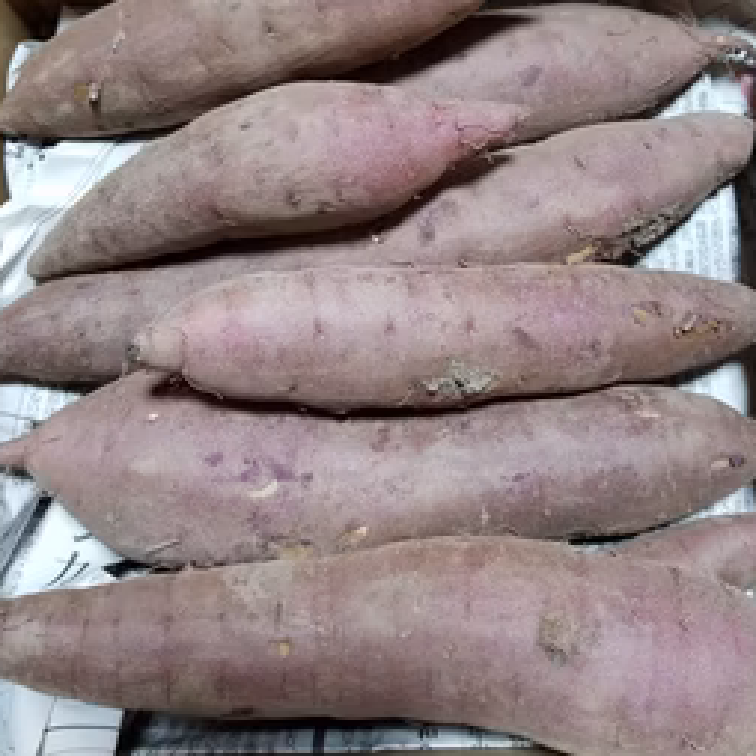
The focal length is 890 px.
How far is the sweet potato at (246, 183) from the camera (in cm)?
28.2
